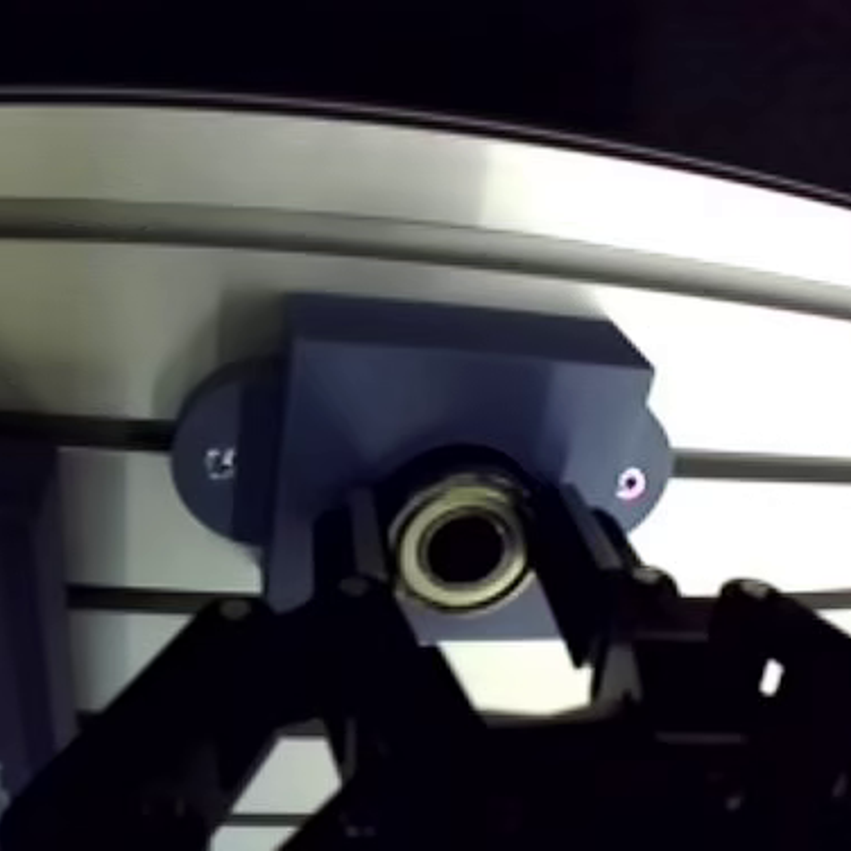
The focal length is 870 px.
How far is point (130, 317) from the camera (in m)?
0.18
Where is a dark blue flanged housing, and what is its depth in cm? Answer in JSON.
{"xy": [453, 385], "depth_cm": 16.6}
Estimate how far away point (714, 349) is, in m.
0.20
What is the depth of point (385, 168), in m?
0.17
